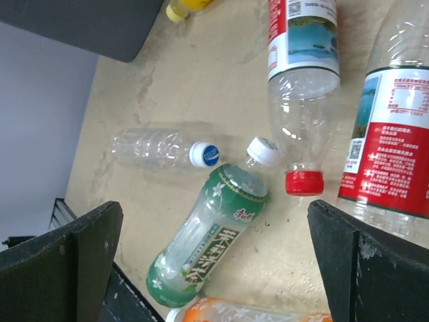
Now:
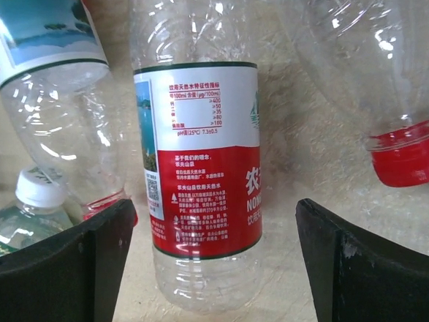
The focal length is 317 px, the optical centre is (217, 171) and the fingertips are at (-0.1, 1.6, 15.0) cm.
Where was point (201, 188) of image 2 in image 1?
[397, 152]
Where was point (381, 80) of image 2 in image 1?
out of view
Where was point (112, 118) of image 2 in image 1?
[328, 120]
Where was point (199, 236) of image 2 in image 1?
[382, 188]
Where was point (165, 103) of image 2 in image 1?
[387, 90]
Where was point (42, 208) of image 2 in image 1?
[259, 165]
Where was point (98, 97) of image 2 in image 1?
[324, 104]
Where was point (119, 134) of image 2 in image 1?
[329, 133]
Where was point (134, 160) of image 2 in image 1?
[332, 154]
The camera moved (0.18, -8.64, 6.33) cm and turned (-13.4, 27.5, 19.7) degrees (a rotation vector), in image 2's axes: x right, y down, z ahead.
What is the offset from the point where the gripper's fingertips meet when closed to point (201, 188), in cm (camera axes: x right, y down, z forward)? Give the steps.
Same point in image 1: (397, 152)
Lens distortion: small
Corrected for the turn = (397, 152) rotated by (13.4, -27.5, -19.7) degrees = (208, 51)
Shift in y = 51 - 188 = -137 px
Pixels from centre = 51 - 171 = -120 px
Depth = (focal length * move down - pixels from centre * move ahead) / shift = (317 * (-8.64) - (-120) * 6.33) / (-137) = (-2738.88 - (-759.6)) / (-137) = -1979.28 / (-137) = 14.4 cm
Right of the camera = (x - centre x) * depth / focal length = (201 - 217) * 14.4 / 317 = -0.7 cm
Down from the camera = (y - centre y) * depth / focal length = (188 - 171) * 14.4 / 317 = 0.8 cm
Offset = (right, down, depth) - fingertips = (-0.7, 0.8, 14.4) - (-0.1, 1.6, 15.0) = (-0.6, -0.8, -0.6) cm
Between the fingers? yes
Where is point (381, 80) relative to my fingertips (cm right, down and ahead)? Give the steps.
Same point in image 1: out of view, so can't triangulate
Depth by eye ≈ 13.5 cm
Right of the camera = (x - centre x) * depth / focal length = (381 - 217) * 13.5 / 317 = 7.0 cm
Down from the camera = (y - centre y) * depth / focal length = (80 - 171) * 13.5 / 317 = -3.9 cm
Offset = (right, down, depth) - fingertips = (7.0, -3.9, 13.5) - (-0.1, 1.6, 15.0) = (7.1, -5.5, -1.5) cm
Between the fingers? no
